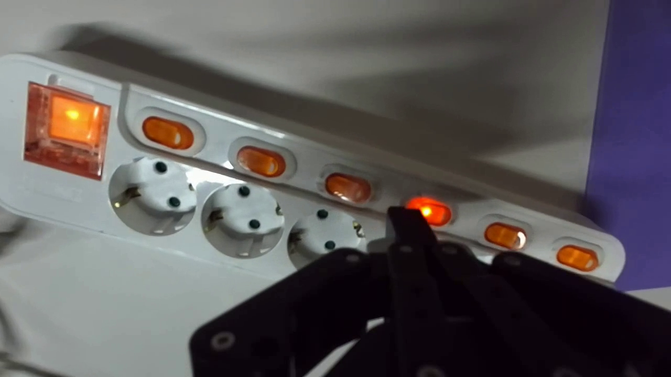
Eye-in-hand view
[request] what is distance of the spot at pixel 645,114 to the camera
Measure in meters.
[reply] 0.213 meters
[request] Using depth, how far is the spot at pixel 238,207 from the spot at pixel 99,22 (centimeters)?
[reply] 11.1 centimeters
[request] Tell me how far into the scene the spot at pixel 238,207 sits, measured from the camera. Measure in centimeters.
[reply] 19.6 centimeters
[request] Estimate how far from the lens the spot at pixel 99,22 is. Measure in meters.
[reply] 0.186 meters
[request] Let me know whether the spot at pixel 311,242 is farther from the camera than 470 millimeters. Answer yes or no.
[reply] No
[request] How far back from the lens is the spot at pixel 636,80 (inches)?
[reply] 8.1 inches
